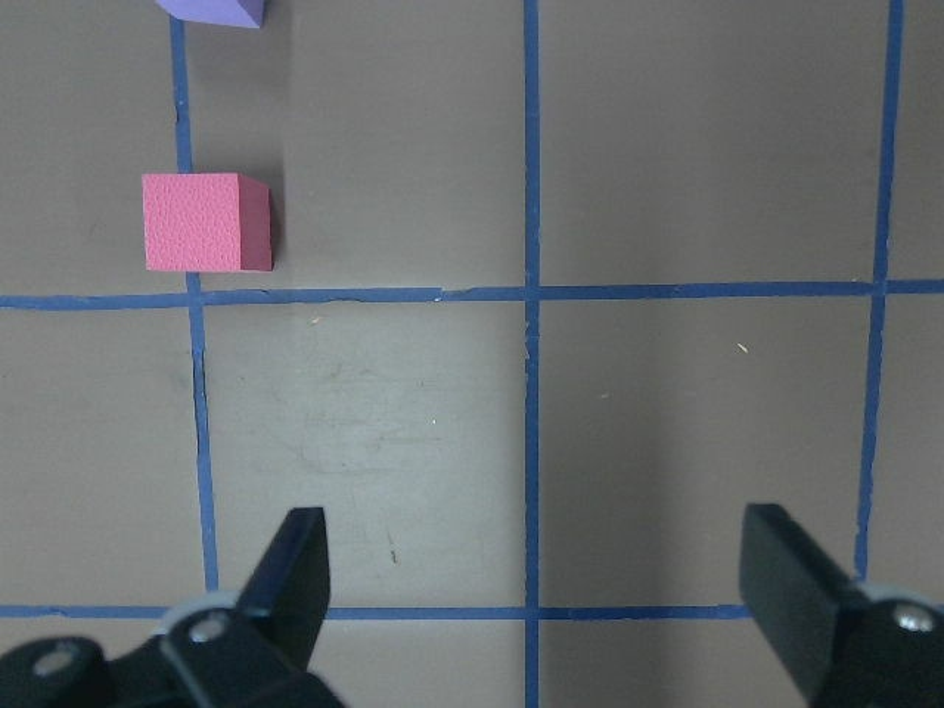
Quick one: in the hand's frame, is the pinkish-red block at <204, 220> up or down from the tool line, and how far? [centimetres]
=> up by 6.3 cm
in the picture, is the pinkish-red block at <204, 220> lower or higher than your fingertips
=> higher
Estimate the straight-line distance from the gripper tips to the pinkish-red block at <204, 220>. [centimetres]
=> 34.6 cm
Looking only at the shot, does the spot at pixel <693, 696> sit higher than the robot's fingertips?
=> no
